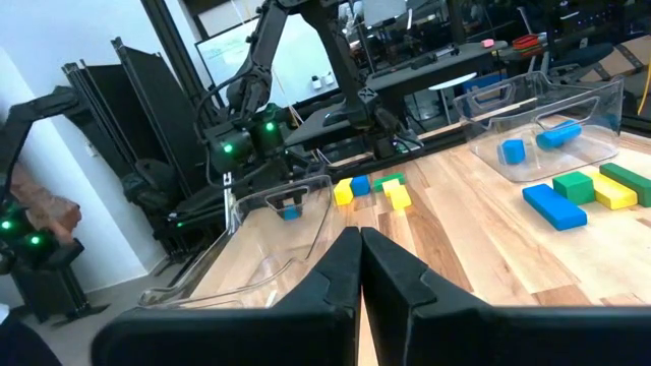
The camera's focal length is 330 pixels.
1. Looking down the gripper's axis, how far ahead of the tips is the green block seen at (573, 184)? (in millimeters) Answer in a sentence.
The gripper's remaining advance to be level with the green block seen at (573, 184) is 265 mm.
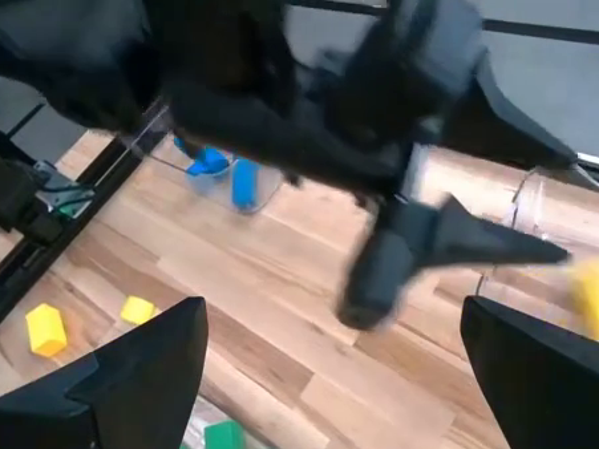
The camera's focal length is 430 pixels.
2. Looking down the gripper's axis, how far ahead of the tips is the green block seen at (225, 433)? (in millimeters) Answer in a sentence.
The gripper's remaining advance to be level with the green block seen at (225, 433) is 239 mm.
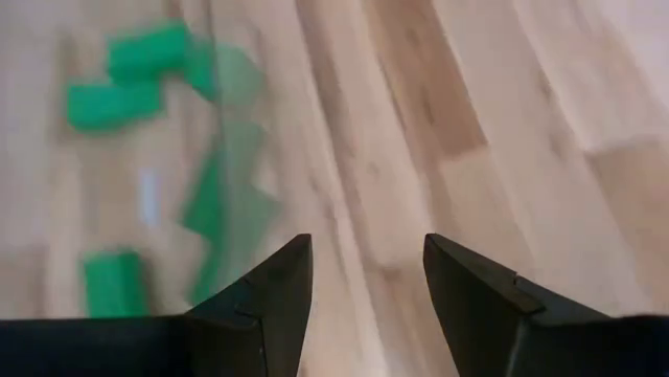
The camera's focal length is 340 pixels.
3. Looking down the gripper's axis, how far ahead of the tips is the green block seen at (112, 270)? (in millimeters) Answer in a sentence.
The gripper's remaining advance to be level with the green block seen at (112, 270) is 89 mm.
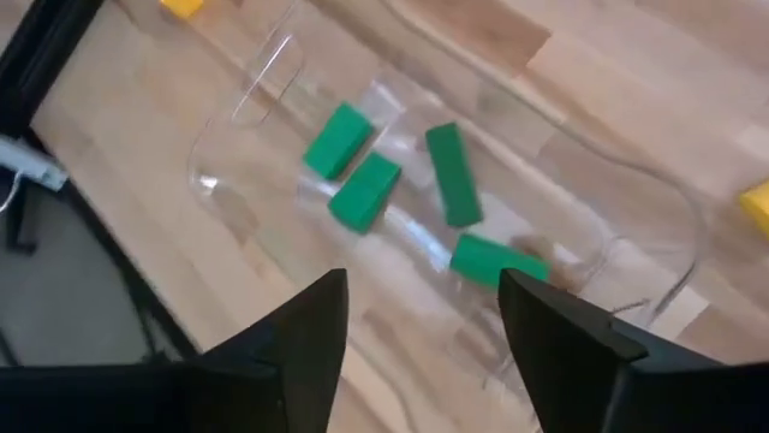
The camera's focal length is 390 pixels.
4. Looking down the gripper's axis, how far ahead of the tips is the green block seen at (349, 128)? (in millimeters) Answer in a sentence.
The gripper's remaining advance to be level with the green block seen at (349, 128) is 230 mm.
